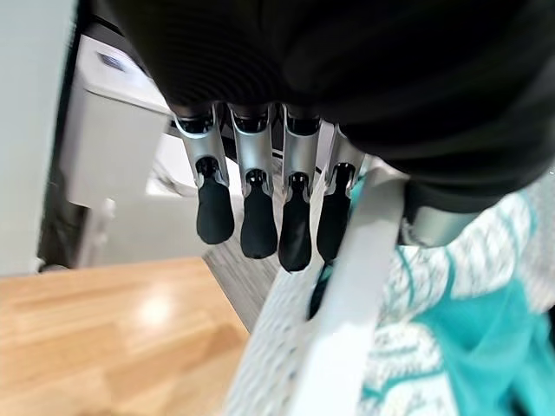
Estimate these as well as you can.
Does the point at 543,237 appear closer to the camera than the point at 426,348 in this picture? (yes/no)
No.

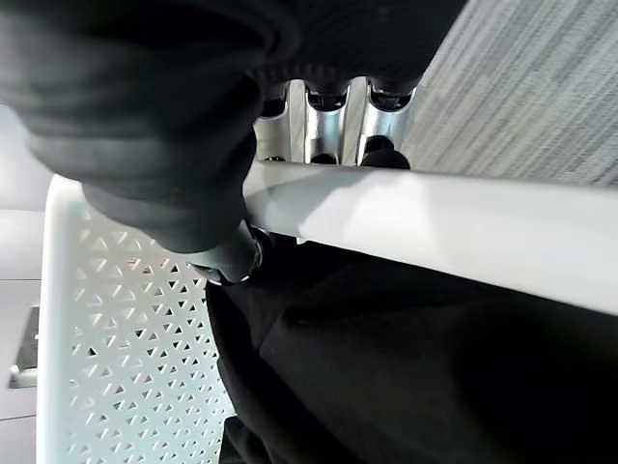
Does the point at 247,133 appear closer to the camera than the point at 282,126 in this picture? (yes/no)
Yes.

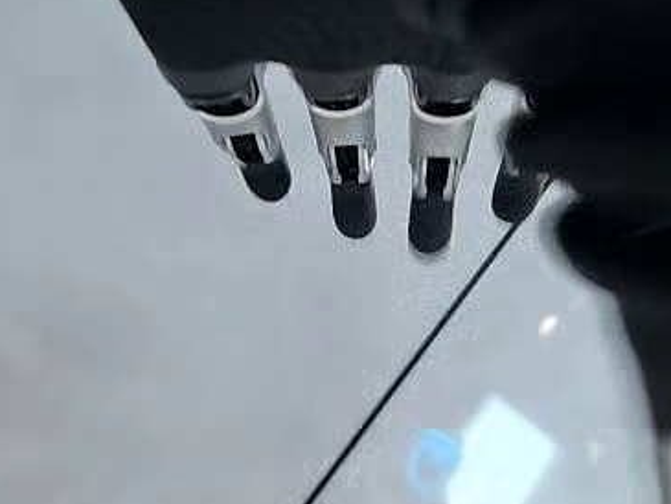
Does the point at 614,219 appear closer to the camera than the point at 394,355 in this picture? (yes/no)
Yes.

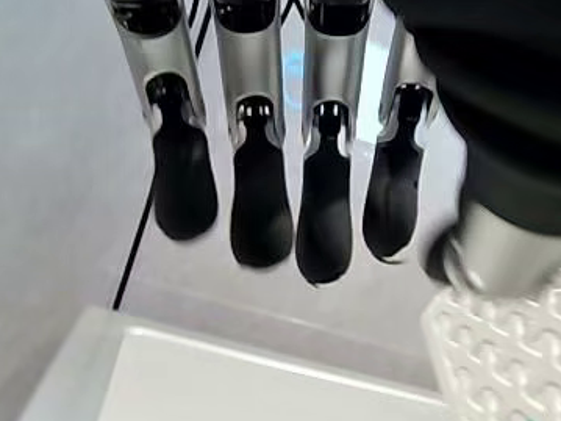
Does the point at 96,196 appear closer to the camera than the point at 333,313 in this picture? (yes/no)
Yes.

